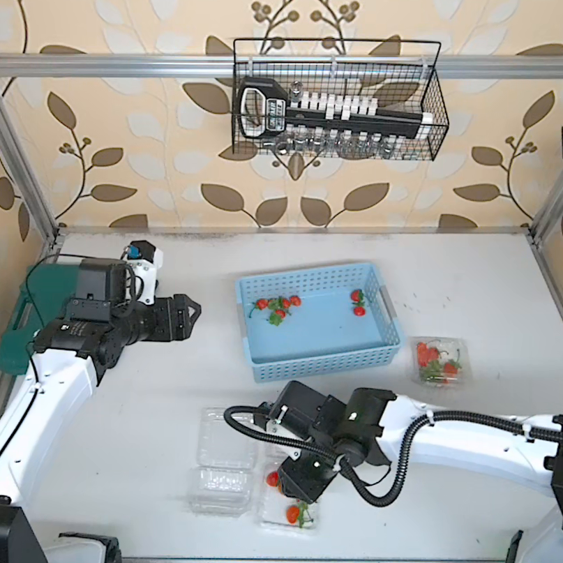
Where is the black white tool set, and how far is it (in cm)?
(302, 123), 88.0 cm
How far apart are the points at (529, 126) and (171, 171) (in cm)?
76.1
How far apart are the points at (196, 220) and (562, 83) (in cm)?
81.6
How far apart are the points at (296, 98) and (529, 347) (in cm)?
67.3
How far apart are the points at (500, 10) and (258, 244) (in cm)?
66.1
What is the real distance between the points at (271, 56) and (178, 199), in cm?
40.7
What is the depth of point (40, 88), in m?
0.998
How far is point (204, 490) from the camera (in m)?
0.861
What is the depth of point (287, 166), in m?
1.141
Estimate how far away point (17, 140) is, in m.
1.086
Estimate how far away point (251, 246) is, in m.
1.229
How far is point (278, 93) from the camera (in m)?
0.825
